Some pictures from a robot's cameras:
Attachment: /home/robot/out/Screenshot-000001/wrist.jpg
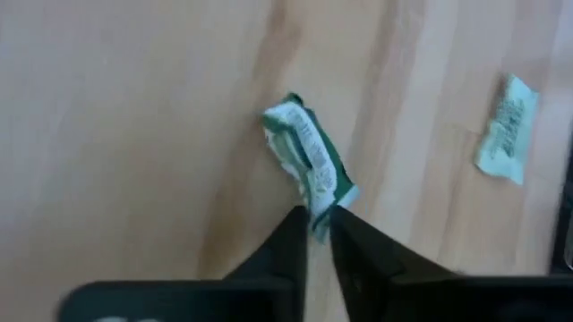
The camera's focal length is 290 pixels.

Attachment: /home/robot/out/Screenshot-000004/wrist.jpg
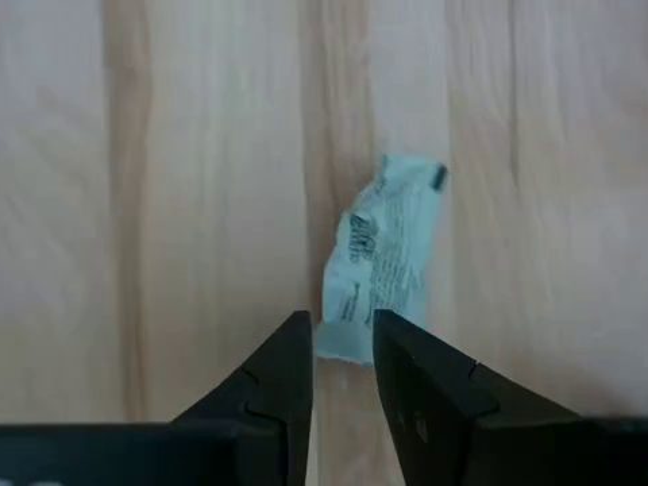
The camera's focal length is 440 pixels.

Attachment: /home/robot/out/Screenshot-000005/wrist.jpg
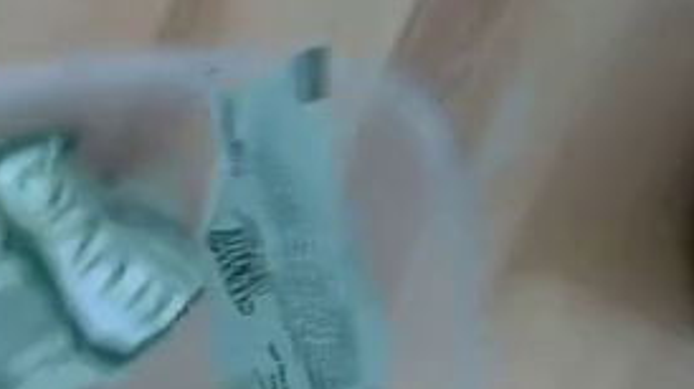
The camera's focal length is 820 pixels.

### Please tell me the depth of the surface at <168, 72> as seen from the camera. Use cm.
17.4

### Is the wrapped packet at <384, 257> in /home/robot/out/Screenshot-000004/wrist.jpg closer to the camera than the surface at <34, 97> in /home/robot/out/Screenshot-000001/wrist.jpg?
No

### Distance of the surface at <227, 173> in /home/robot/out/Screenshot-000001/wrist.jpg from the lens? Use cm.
9.8

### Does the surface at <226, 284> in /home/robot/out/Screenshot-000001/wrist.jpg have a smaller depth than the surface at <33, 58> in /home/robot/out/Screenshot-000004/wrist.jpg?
Yes

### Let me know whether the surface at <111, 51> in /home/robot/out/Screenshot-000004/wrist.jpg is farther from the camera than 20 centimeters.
No

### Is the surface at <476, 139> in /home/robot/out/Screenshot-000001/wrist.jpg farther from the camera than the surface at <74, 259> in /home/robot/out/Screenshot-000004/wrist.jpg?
Yes

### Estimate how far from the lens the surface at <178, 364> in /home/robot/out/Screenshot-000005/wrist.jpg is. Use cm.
18.9

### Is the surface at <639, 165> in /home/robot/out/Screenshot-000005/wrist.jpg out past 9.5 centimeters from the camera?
Yes

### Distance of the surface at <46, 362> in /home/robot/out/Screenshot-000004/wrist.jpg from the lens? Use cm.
9.1

